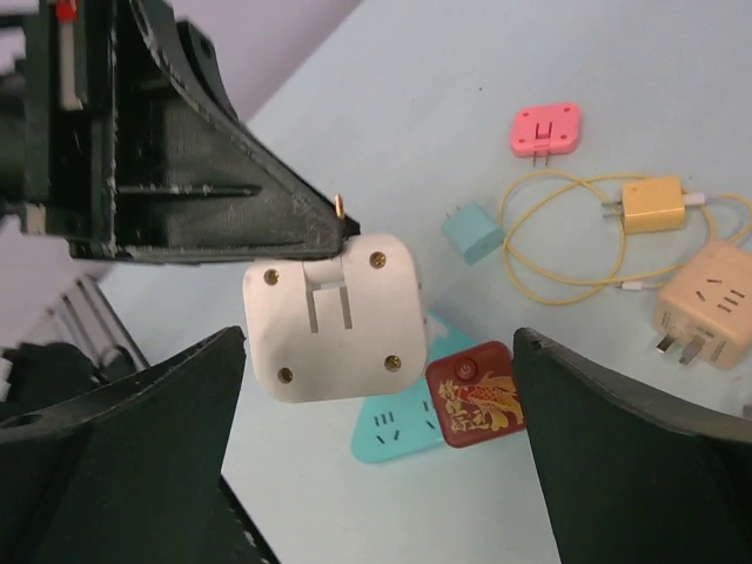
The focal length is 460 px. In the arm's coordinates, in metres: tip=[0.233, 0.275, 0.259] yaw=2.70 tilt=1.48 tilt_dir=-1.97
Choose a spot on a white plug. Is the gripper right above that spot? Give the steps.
White plug: at (333, 315)
Where the gripper would land: (389, 350)
Gap right in the picture ≈ -0.017 m
Gap up in the picture ≈ 0.012 m
Picture right, in the arm's axes = (cos(yaw), sin(yaw)) = (cos(2.70), sin(2.70)) = (-0.904, 0.427)
Picture up, in the arm's axes = (-sin(yaw), cos(yaw)) = (-0.427, -0.904)
Move = gap right * picture right + gap up * picture up = -0.017 * (-0.904, 0.427) + 0.012 * (-0.427, -0.904) = (0.010, -0.018) m
Target = tip + move = (0.233, 0.275) + (0.010, -0.018) = (0.243, 0.257) m
Distance to move = sqrt(0.010^2 + (-0.018)^2) = 0.021 m
Lined up (within 0.02 m)? 0.021 >= 0.02, so no
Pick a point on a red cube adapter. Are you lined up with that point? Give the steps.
Red cube adapter: at (476, 394)
Where the gripper would land: (389, 350)
Gap right in the picture ≈ 0.002 m
Gap up in the picture ≈ 0.032 m, ignoring height (the point only appears below the landing spot because of the viewpoint)
Picture right, in the arm's axes = (cos(yaw), sin(yaw)) = (cos(2.70), sin(2.70)) = (-0.904, 0.427)
Picture up, in the arm's axes = (-sin(yaw), cos(yaw)) = (-0.427, -0.904)
Move = gap right * picture right + gap up * picture up = 0.002 * (-0.904, 0.427) + 0.032 * (-0.427, -0.904) = (-0.015, -0.028) m
Target = tip + move = (0.233, 0.275) + (-0.015, -0.028) = (0.218, 0.247) m
Distance to move = sqrt((-0.015)^2 + (-0.028)^2) = 0.032 m
Lined up (within 0.02 m)? 0.032 >= 0.02, so no
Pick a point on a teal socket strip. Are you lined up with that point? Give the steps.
Teal socket strip: at (394, 429)
Where the gripper would land: (389, 350)
Gap right in the picture ≈ -0.076 m
Gap up in the picture ≈ 0.035 m, ignoring height (the point only appears below the landing spot because of the viewpoint)
Picture right, in the arm's axes = (cos(yaw), sin(yaw)) = (cos(2.70), sin(2.70)) = (-0.904, 0.427)
Picture up, in the arm's axes = (-sin(yaw), cos(yaw)) = (-0.427, -0.904)
Move = gap right * picture right + gap up * picture up = -0.076 * (-0.904, 0.427) + 0.035 * (-0.427, -0.904) = (0.054, -0.064) m
Target = tip + move = (0.233, 0.275) + (0.054, -0.064) = (0.287, 0.211) m
Distance to move = sqrt(0.054^2 + (-0.064)^2) = 0.084 m
Lined up (within 0.02 m)? 0.084 >= 0.02, so no
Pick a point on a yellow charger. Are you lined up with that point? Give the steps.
Yellow charger: at (652, 202)
Where the gripper would land: (389, 350)
Gap right in the picture ≈ 0.149 m
Gap up in the picture ≈ 0.186 m
Picture right, in the arm's axes = (cos(yaw), sin(yaw)) = (cos(2.70), sin(2.70)) = (-0.904, 0.427)
Picture up, in the arm's axes = (-sin(yaw), cos(yaw)) = (-0.427, -0.904)
Move = gap right * picture right + gap up * picture up = 0.149 * (-0.904, 0.427) + 0.186 * (-0.427, -0.904) = (-0.214, -0.105) m
Target = tip + move = (0.233, 0.275) + (-0.214, -0.105) = (0.019, 0.170) m
Distance to move = sqrt((-0.214)^2 + (-0.105)^2) = 0.238 m
Lined up (within 0.02 m)? 0.238 >= 0.02, so no
